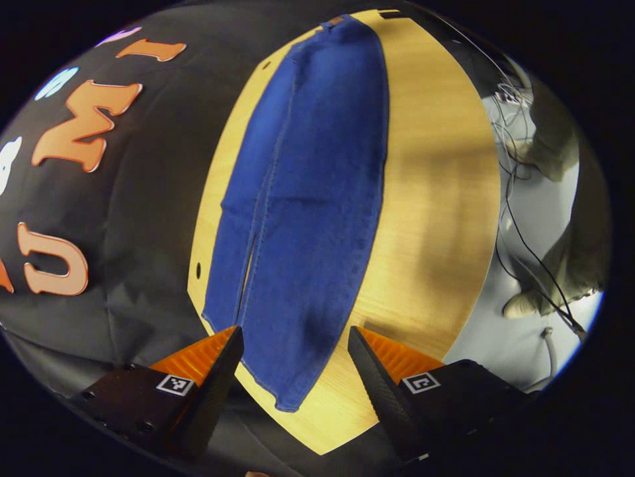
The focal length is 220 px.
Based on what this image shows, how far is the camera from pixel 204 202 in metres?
0.63

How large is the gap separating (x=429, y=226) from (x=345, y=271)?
8.8 centimetres

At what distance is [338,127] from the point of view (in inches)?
8.59

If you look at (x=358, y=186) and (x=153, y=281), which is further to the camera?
(x=153, y=281)

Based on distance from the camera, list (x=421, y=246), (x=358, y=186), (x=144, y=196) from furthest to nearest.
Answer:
(x=144, y=196) → (x=358, y=186) → (x=421, y=246)

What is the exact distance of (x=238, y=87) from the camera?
64.5cm

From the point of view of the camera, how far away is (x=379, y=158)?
0.580 feet

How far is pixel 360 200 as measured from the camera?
189mm

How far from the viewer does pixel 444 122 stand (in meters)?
0.13

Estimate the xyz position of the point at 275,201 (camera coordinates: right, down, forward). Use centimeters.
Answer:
(-6.0, -6.0, 29.5)

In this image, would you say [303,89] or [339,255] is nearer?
[339,255]

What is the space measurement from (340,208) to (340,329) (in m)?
0.13

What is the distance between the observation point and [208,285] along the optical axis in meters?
0.49

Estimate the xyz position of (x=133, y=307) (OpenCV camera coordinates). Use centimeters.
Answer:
(-64.9, 28.5, 50.6)

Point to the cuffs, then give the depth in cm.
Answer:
(293, 387), 21.4 cm

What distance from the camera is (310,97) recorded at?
264mm

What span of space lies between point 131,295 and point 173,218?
36.0 centimetres

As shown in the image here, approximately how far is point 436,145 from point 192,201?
0.74 m
